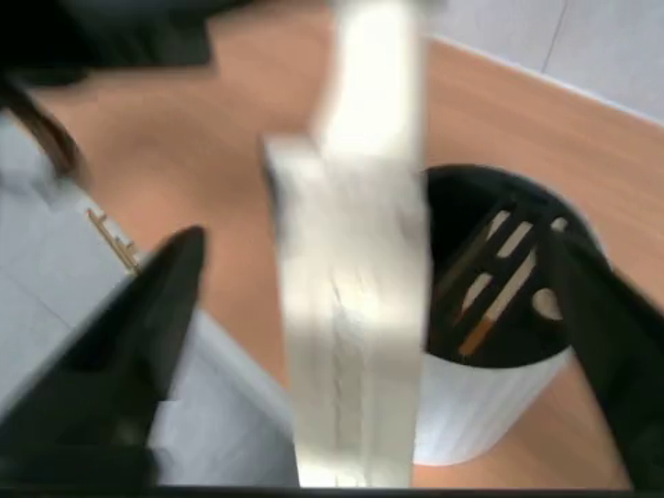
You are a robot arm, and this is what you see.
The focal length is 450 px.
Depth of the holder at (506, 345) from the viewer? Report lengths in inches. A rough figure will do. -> 9
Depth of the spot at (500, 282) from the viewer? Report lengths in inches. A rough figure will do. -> 10
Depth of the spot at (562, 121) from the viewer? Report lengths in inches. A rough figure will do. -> 26
